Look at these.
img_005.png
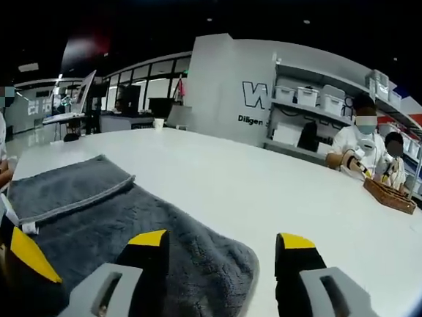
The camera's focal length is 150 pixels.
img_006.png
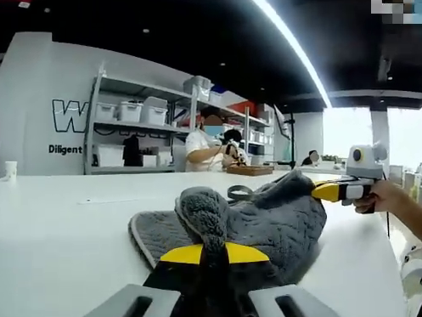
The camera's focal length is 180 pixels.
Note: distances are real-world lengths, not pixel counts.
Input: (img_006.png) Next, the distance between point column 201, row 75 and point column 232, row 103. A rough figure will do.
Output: 1.3 m
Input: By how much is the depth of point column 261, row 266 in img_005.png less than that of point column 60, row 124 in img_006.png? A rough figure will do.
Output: 1.7 m
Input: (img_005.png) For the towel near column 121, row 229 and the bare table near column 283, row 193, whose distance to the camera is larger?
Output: the bare table
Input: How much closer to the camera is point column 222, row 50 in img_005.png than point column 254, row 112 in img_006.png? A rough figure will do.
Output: 2.7 m
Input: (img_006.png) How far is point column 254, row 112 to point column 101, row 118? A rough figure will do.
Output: 4.2 m
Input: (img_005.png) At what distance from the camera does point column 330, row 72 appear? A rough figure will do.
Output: 1.8 m
